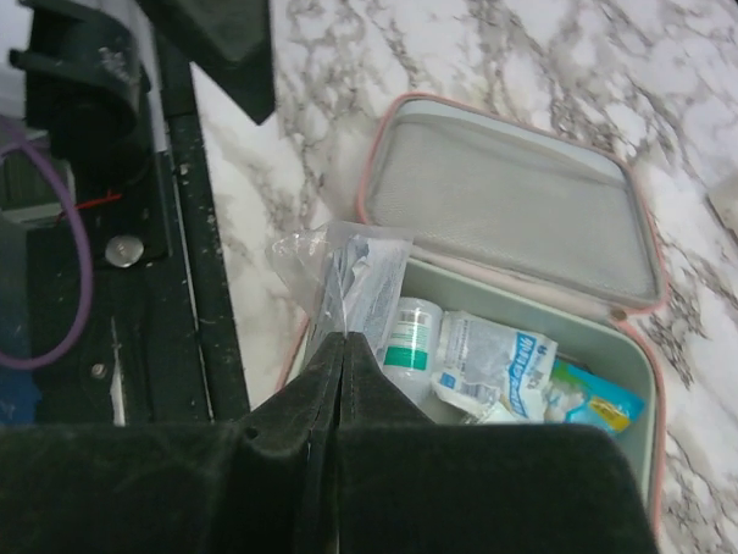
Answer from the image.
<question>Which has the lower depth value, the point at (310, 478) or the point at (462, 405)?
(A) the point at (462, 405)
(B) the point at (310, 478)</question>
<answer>B</answer>
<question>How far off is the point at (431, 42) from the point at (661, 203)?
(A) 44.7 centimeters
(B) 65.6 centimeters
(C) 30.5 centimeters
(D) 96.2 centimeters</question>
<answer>C</answer>
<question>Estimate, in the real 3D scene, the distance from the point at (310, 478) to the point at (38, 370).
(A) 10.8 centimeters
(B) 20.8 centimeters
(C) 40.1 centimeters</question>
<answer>C</answer>
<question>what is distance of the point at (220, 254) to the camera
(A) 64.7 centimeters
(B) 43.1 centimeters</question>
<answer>B</answer>
